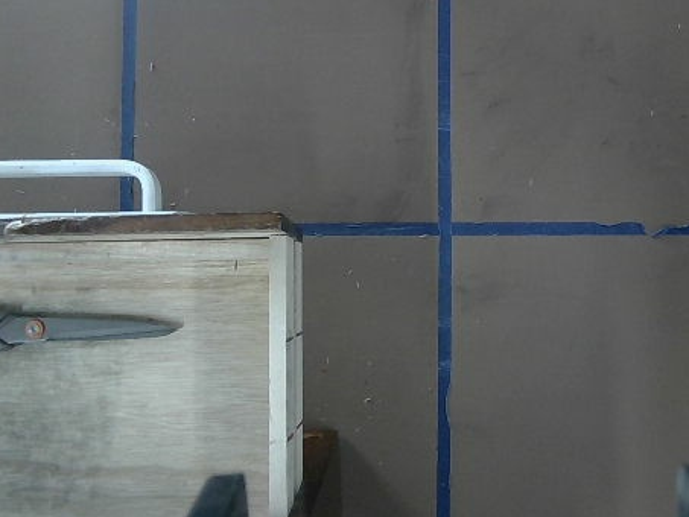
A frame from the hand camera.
Which side would I find the white bar handle on relative to my fingers, left or right? Use a full sentence.
For alignment with the white bar handle, the direction of travel is left.
How far forward until the jaws are level with the white bar handle? Use a full sentence.
The approach-axis offset between the TCP and the white bar handle is 23.8 cm.
What is the up/down distance the TCP must travel in the tool frame to align with the white bar handle? Use a full sentence.
The gripper's vertical error to the white bar handle, expressed in its own frame, is 6.9 cm up.
